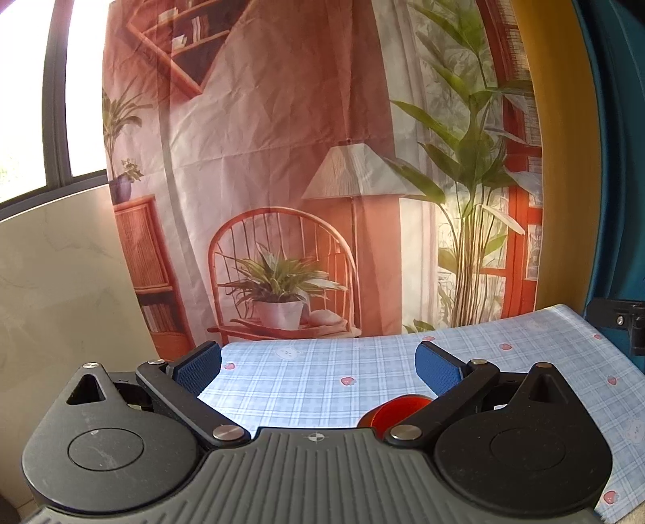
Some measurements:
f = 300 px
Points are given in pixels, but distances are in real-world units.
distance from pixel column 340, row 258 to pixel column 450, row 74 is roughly 54.3 centimeters
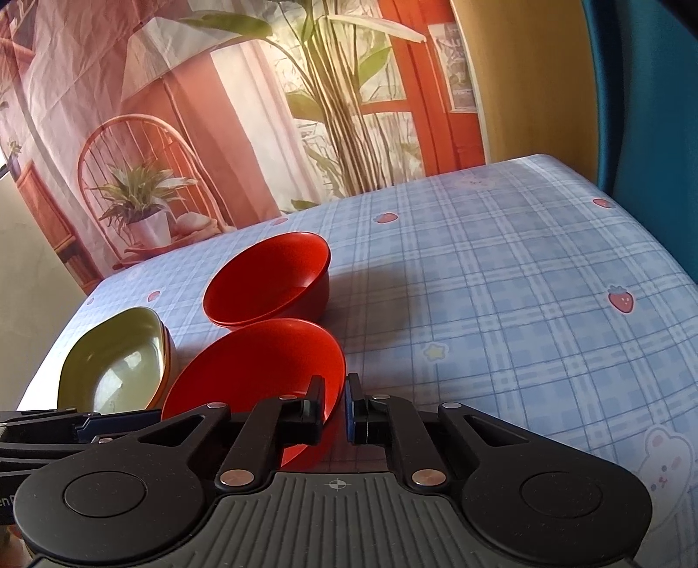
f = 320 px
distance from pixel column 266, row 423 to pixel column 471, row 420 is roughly 5.6 centimeters
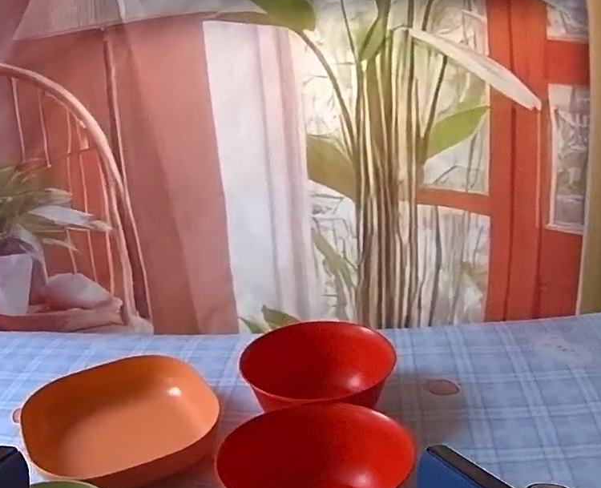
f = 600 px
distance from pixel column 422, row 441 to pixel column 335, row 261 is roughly 28.3 centimeters
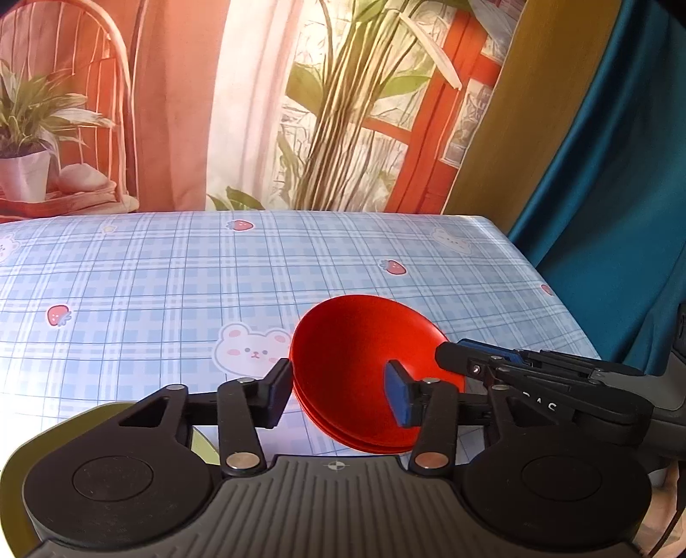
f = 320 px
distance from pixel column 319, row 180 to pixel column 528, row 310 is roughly 36.2 centimeters
